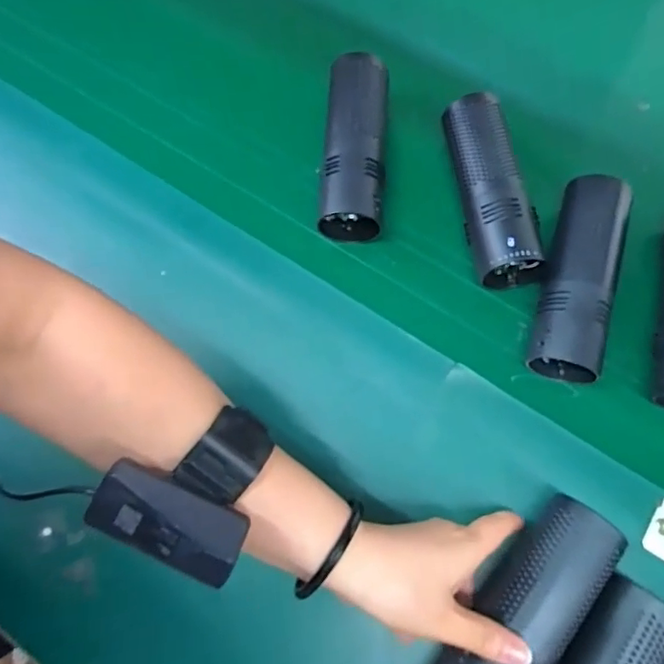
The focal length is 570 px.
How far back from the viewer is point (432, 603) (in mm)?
317

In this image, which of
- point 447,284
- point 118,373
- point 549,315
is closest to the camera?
point 118,373

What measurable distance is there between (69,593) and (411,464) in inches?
10.62

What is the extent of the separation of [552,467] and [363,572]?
18.2 cm

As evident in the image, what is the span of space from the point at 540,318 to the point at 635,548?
0.177 metres

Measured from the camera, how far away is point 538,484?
410 mm

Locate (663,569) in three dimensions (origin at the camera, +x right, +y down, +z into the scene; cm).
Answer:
(23.4, 16.7, 38.8)

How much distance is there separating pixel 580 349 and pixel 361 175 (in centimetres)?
21.9

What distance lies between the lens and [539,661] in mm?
336

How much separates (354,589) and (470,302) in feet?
0.852

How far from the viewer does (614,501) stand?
15.99 inches

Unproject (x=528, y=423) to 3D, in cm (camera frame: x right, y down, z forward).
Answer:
(15.0, 6.9, 42.5)

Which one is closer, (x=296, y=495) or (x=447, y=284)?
(x=296, y=495)

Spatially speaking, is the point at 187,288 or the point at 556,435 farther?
the point at 187,288

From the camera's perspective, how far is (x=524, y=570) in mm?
359

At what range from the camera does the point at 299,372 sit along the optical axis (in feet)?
1.527

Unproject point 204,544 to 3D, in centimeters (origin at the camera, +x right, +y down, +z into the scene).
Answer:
(-5.6, 9.5, 26.2)

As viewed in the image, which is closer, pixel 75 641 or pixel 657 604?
pixel 657 604

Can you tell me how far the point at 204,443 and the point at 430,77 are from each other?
18.85 inches

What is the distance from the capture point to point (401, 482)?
1.404ft

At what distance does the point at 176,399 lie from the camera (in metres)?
0.300

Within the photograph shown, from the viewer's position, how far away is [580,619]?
0.348m

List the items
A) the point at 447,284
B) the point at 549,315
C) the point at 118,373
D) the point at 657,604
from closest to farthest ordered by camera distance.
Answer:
the point at 118,373
the point at 657,604
the point at 549,315
the point at 447,284
